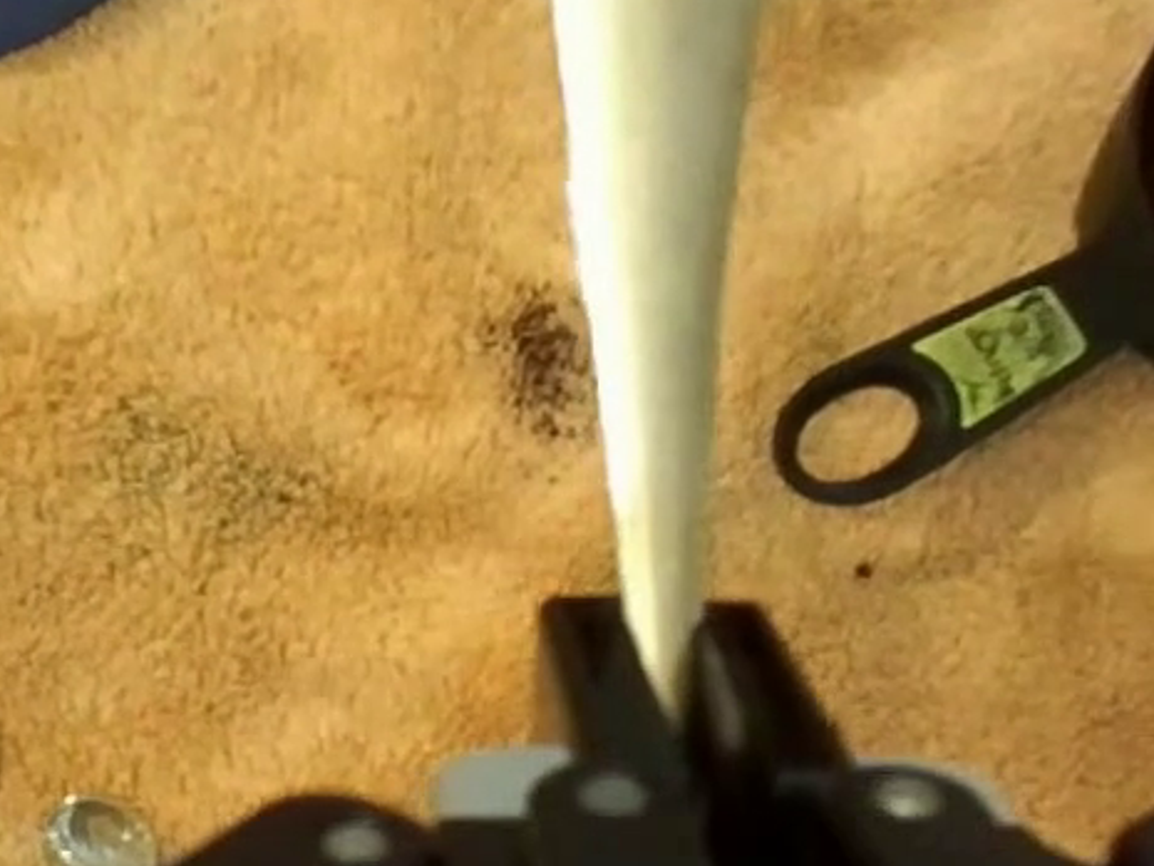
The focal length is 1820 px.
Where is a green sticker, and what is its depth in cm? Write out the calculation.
Location: (1001, 348)
Edge pixels: (951, 380), (1071, 315)
Size in pixels = sqrt((1071 - 951)**2 + (380 - 315)**2) = 136 px
Real size ~ 2.5 cm
Depth = focal length * real size / size in pixels = 1820 * 2.5 / 136 = 33.5 cm
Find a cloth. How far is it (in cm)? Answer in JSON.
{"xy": [85, 398], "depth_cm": 32.9}
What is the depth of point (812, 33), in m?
0.365
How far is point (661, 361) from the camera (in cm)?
16.4
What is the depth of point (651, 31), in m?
0.171
